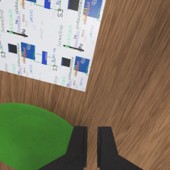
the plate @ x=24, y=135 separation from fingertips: 26.0 centimeters
